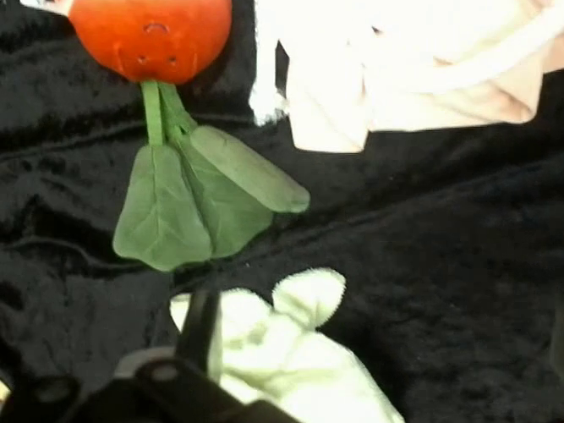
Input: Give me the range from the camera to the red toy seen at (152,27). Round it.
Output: 13 in
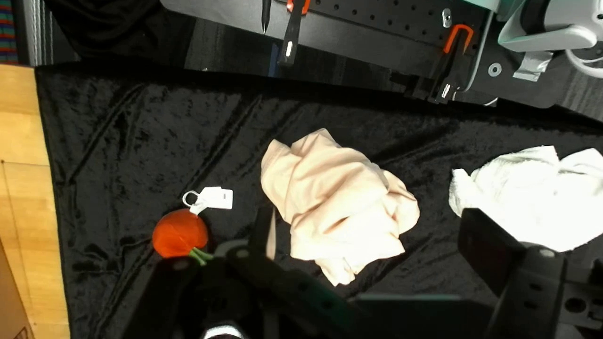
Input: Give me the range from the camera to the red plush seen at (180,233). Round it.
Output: 20 in
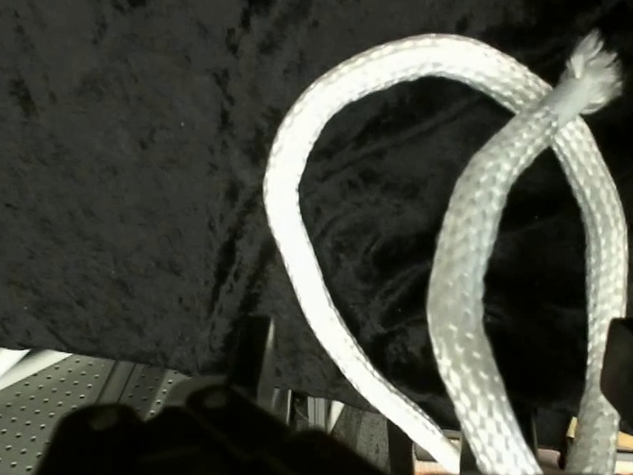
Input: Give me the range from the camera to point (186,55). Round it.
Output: 9 in
